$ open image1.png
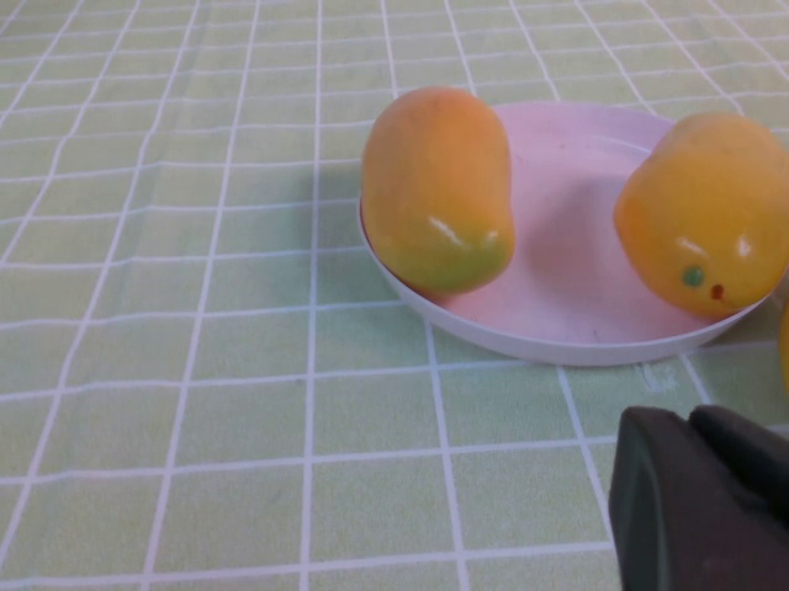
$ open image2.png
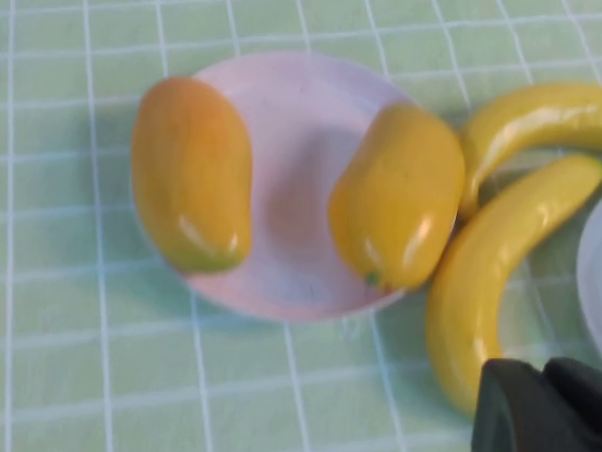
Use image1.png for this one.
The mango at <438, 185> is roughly 6.2 centimeters across.
